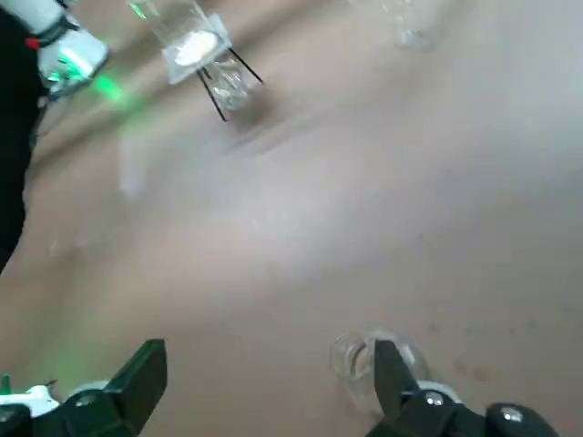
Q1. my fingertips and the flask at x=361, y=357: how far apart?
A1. The gap is 292 mm.

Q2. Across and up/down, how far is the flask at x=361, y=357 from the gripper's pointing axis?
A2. Go 88 mm to the right and 136 mm down.

